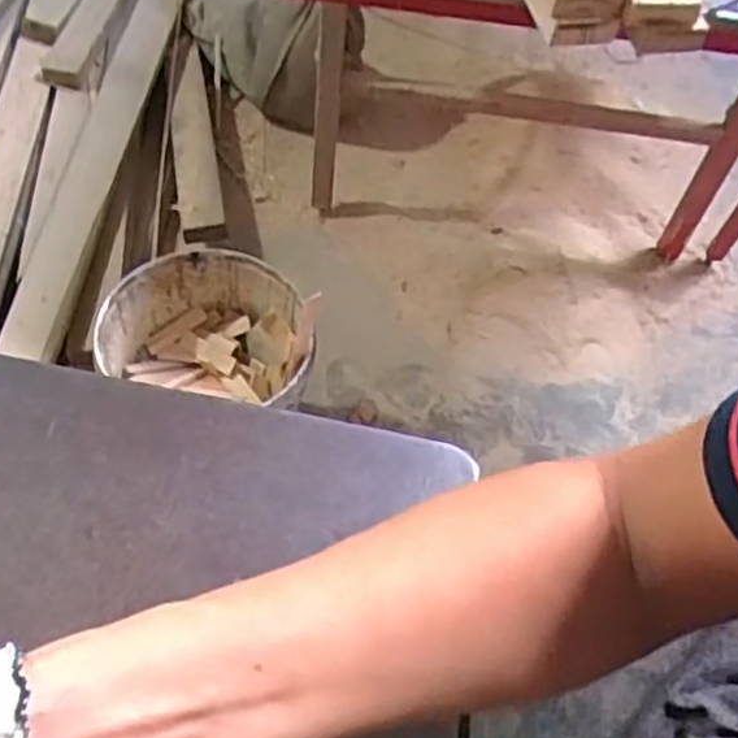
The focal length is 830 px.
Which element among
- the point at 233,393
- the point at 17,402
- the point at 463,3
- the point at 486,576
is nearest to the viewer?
the point at 486,576

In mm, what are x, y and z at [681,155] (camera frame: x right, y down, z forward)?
(596, -410, 1602)

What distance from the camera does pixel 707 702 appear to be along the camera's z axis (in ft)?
1.351

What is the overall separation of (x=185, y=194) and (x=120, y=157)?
133mm

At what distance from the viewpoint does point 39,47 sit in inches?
64.84

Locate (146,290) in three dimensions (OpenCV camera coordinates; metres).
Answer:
(-0.317, -0.112, 1.163)

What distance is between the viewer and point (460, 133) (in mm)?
1668

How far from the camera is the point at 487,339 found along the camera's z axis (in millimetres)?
1466

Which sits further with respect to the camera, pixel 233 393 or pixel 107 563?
pixel 233 393

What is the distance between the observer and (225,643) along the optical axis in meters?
0.289

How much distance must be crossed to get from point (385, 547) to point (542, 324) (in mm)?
1189

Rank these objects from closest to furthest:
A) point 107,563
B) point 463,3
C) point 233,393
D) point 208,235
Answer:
point 107,563
point 463,3
point 233,393
point 208,235

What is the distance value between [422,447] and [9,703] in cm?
32.5

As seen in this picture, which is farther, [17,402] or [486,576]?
[17,402]

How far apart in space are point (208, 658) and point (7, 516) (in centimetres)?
25.1

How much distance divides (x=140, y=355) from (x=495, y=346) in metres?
0.608

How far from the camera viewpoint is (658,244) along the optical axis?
4.883 ft

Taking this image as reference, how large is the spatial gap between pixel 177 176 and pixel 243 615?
1.365m

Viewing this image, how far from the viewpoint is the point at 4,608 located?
0.451m

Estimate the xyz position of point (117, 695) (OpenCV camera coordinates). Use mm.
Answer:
(-80, 103, 266)

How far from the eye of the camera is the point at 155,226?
4.740ft

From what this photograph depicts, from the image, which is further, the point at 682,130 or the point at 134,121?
the point at 134,121

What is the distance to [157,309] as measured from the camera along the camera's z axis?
1208 millimetres
